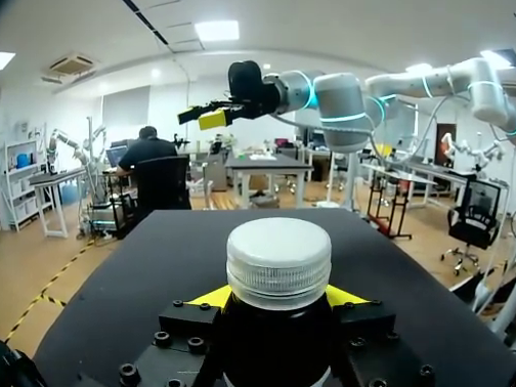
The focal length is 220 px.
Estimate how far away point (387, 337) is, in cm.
6.1
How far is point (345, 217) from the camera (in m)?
0.70
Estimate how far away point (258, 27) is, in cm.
231.5
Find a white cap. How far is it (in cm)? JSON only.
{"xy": [277, 255], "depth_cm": 8.0}
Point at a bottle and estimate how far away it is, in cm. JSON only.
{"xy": [275, 334], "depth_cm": 7.9}
